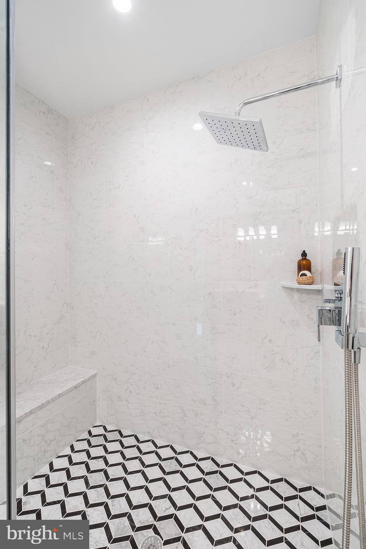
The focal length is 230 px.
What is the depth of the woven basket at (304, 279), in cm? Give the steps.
Edge pixels: (296, 278), (314, 279)
Real size ≈ 10.4 cm
Apparent size = √((314 − 296)² + (279 − 278)²) = 18 px
Depth = focal length × real size ÷ apparent size = 230 × 10.4 ÷ 18 = 132.9 cm
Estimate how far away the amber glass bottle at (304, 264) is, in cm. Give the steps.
Edge pixels: (304, 250), (298, 276)
Real size ≈ 15.5 cm
Apparent size = √((304 − 298)² + (276 − 250)²) = 27 px
Depth = focal length × real size ÷ apparent size = 230 × 15.5 ÷ 27 = 132.0 cm
